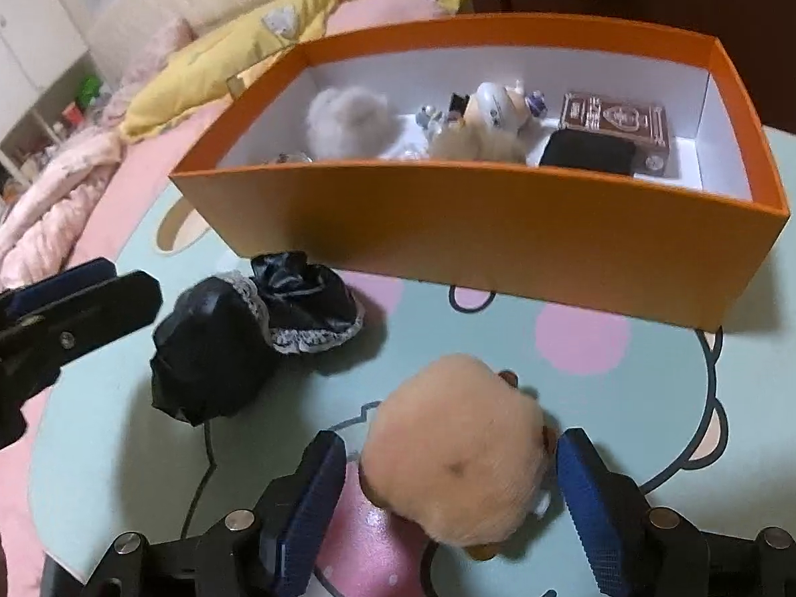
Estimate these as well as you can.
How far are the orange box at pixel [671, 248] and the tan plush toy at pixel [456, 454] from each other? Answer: about 3.5 inches
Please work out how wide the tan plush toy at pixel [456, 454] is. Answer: about 2.1 inches
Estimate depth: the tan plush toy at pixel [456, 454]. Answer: about 4.5 inches
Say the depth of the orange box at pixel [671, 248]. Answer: about 4.4 inches
